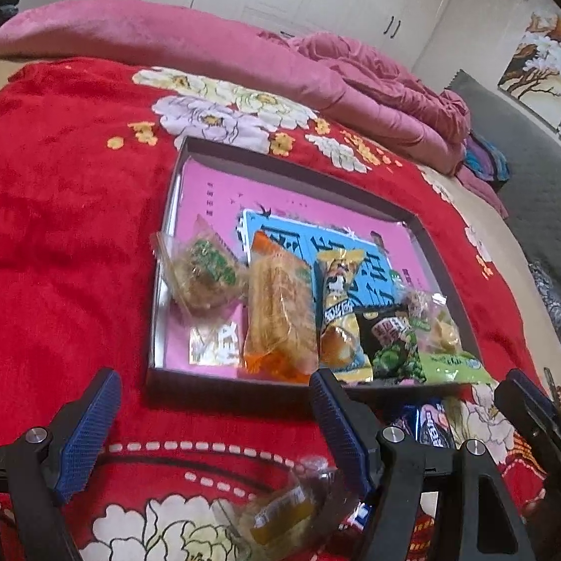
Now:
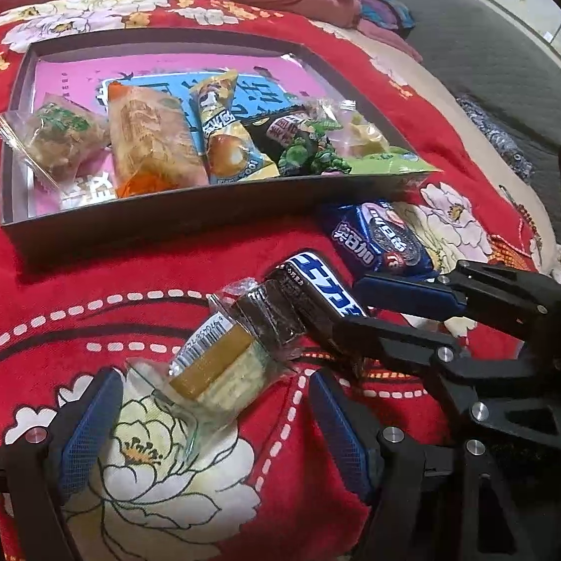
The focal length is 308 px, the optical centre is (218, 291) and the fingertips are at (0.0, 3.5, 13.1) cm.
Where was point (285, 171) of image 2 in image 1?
[376, 371]
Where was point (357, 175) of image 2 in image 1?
[428, 385]
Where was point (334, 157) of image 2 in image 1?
[416, 366]
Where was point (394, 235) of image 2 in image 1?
[436, 437]
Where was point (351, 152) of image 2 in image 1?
[429, 348]
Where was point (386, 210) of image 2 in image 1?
[439, 412]
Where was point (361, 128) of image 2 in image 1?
[444, 327]
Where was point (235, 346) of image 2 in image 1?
[301, 513]
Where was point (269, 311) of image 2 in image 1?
[330, 491]
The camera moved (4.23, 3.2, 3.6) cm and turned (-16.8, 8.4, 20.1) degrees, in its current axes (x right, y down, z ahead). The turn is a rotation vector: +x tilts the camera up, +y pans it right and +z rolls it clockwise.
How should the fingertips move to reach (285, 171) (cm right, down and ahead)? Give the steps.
In image 1: (376, 371)
Lens distortion: too large to triangulate
Estimated depth ≈ 16.3 cm
Right of the camera ≈ 3.8 cm
Down from the camera ≈ -6.9 cm
Offset = (right, down, depth) - fingertips = (3.8, -6.9, 16.3) - (0.0, 3.5, 13.1) = (3.8, -10.4, 3.2) cm
If I closed now, would that point be between the fingertips? no
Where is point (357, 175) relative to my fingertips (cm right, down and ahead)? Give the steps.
In image 1: (428, 385)
Lens distortion: too large to triangulate
Estimated depth ≈ 16.4 cm
Right of the camera ≈ 8.5 cm
Down from the camera ≈ -7.1 cm
Offset = (right, down, depth) - fingertips = (8.5, -7.1, 16.4) - (0.0, 3.5, 13.1) = (8.5, -10.6, 3.3) cm
If I closed now, would that point be between the fingertips? no
